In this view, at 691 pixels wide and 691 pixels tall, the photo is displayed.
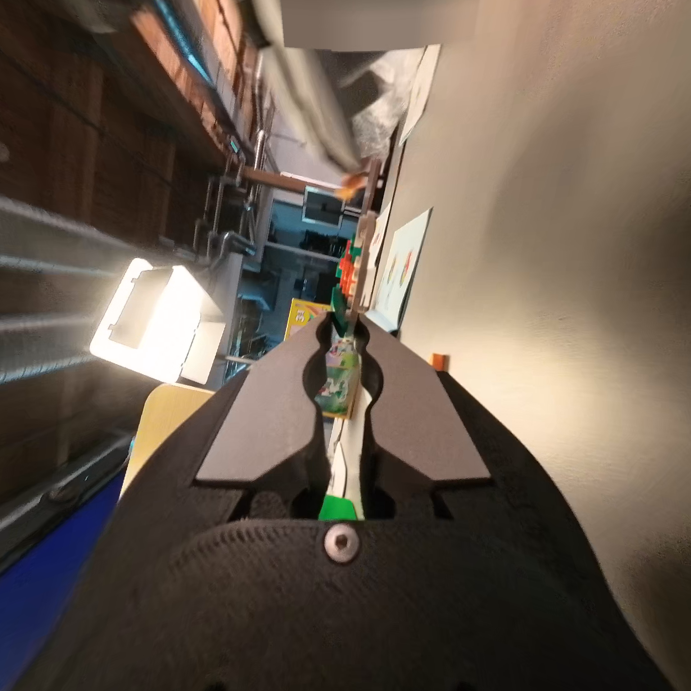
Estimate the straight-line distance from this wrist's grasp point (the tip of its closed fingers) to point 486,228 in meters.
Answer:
0.102

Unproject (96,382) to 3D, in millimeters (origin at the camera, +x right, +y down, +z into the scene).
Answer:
(-2783, 408, 3237)

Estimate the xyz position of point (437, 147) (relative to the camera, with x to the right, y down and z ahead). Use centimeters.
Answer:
(10.1, -21.6, 31.7)

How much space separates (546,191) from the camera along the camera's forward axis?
0.415 ft

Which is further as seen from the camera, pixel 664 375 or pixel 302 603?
pixel 664 375

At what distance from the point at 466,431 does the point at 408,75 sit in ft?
2.259

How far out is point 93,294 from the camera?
2805 millimetres

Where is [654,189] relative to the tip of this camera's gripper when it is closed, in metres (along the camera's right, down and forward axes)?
(0.087, -0.029, -0.070)

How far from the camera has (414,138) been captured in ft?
1.490

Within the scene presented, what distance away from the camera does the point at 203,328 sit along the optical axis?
2.699 ft

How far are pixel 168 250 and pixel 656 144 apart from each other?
4669mm

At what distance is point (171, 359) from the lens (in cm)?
70.1

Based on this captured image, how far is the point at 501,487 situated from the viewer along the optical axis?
0.207 ft

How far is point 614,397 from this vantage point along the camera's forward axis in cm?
8.1

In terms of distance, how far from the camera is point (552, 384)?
103mm

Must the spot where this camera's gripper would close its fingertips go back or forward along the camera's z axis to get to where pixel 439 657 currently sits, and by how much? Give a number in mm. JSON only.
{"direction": "back", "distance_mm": 113}

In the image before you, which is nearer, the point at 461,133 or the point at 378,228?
the point at 461,133

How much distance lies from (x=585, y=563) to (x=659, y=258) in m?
0.079

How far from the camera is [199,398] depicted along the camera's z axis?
20.51 inches

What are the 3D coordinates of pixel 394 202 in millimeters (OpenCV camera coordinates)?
(89, -260, 529)

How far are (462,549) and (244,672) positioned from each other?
1.42 inches

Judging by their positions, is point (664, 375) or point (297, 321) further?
point (297, 321)

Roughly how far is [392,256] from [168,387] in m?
0.459

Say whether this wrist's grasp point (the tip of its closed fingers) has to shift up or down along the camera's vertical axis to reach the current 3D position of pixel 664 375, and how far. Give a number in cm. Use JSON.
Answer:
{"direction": "down", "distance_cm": 2.2}

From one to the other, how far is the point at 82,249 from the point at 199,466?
3.202 metres

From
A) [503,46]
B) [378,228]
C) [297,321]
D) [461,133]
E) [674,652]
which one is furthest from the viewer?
[378,228]

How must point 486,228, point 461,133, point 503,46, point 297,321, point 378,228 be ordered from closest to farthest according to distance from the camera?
point 486,228 → point 503,46 → point 461,133 → point 297,321 → point 378,228
